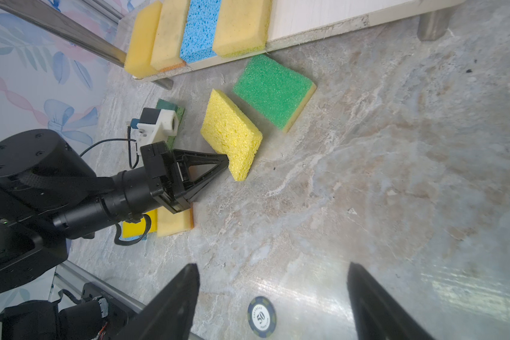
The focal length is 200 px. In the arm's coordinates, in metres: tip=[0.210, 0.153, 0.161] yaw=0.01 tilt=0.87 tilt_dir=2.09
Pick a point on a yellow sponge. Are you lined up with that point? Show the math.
Yellow sponge: at (230, 129)
Going straight down, the gripper lands at: (339, 241)
Gap right in the picture ≈ -0.141 m
Gap up in the picture ≈ 0.145 m
Picture right, in the arm's axes = (cos(yaw), sin(yaw)) = (cos(0.01), sin(0.01)) = (1.000, 0.010)
Picture up, in the arm's axes = (-sin(yaw), cos(yaw)) = (-0.010, 1.000)
Move = gap right * picture right + gap up * picture up = -0.141 * (1.000, 0.010) + 0.145 * (-0.010, 1.000) = (-0.142, 0.144) m
Target = tip + move = (0.210, 0.153) + (-0.142, 0.144) = (0.068, 0.297) m
Length of the move = sqrt((-0.142)^2 + 0.144^2) = 0.202 m
Lined up (within 0.02 m)? 0.202 >= 0.02, so no
